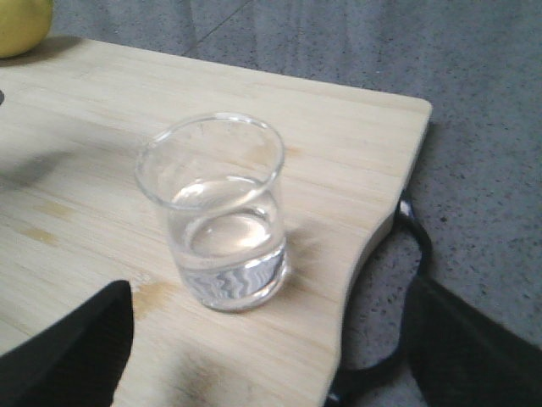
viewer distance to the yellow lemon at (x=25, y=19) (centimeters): 31.3
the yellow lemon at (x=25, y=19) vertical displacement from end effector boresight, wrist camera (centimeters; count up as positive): 8.4
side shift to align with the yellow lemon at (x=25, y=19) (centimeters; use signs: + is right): -18.3
